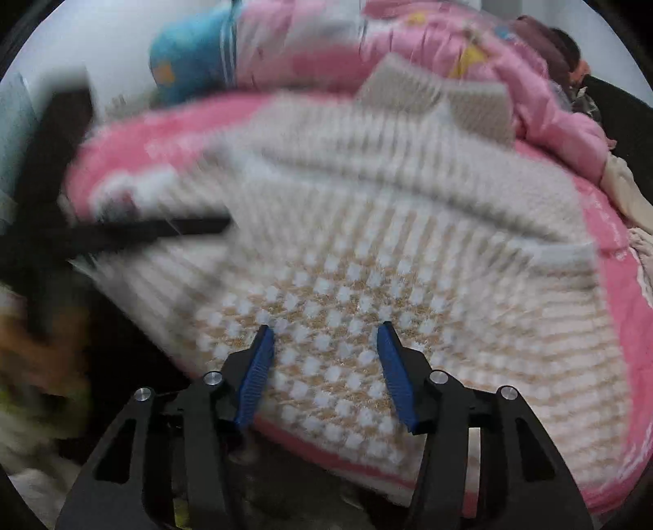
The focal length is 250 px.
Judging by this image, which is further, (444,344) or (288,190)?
(288,190)

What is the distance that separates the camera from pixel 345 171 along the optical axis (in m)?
0.181

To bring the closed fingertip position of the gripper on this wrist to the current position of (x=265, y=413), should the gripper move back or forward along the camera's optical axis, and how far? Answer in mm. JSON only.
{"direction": "back", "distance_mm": 21}

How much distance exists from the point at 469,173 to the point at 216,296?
21.6 cm

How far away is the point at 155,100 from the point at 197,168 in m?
0.900

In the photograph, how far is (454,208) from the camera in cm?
15.4

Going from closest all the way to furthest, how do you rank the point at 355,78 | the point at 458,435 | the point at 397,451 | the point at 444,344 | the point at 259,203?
the point at 458,435
the point at 397,451
the point at 444,344
the point at 259,203
the point at 355,78

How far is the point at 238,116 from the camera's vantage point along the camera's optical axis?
36.9 cm

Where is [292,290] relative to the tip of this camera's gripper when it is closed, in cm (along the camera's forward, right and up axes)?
(0.9, -1.8, 2.6)

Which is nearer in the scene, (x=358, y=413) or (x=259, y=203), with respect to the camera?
(x=358, y=413)

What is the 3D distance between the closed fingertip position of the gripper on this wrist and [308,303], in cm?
2.2

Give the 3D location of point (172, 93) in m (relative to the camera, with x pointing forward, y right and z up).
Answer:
(0.618, -0.540, 0.639)

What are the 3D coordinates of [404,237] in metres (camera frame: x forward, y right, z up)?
(0.143, 0.048, 0.019)

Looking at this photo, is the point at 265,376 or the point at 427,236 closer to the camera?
the point at 265,376

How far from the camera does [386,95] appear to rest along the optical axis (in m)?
0.292

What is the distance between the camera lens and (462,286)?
0.443ft

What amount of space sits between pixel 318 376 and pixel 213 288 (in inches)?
3.33

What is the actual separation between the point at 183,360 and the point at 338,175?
168 millimetres

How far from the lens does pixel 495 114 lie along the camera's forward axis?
0.737 feet

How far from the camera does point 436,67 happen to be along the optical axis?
345mm

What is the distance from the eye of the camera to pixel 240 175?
0.680 ft

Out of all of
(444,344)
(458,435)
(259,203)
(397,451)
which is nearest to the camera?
(458,435)

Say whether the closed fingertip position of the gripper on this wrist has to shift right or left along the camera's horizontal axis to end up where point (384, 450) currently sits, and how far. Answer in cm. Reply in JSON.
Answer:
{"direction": "right", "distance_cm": 2.8}

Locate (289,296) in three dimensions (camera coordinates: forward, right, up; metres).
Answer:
(0.137, -0.019, -0.014)

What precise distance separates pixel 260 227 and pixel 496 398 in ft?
0.530

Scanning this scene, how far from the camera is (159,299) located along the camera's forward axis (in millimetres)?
151

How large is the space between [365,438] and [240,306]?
0.098 metres
